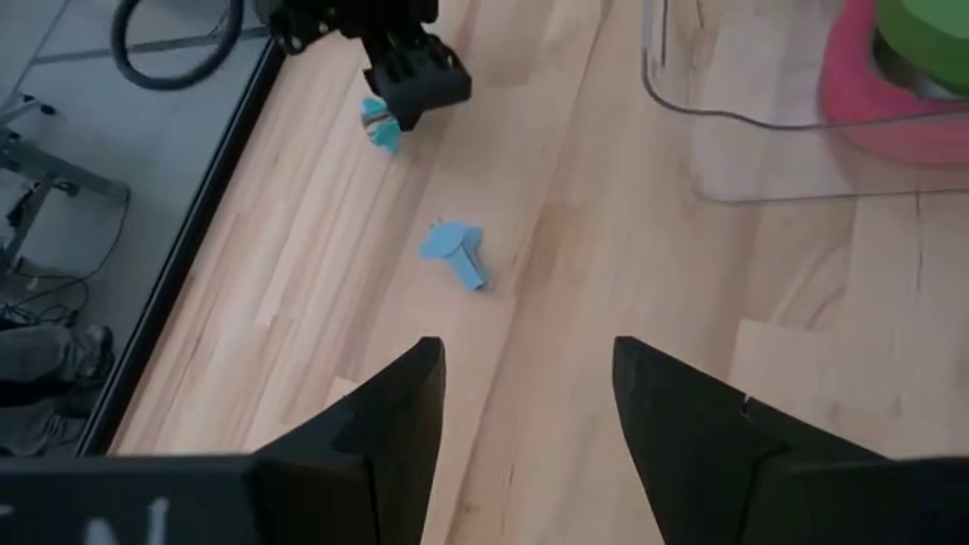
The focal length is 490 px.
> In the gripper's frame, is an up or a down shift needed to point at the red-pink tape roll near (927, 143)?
up
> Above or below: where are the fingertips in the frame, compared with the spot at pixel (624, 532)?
above
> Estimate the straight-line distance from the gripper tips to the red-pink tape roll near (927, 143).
28.1 cm
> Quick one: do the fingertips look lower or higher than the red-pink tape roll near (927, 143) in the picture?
lower
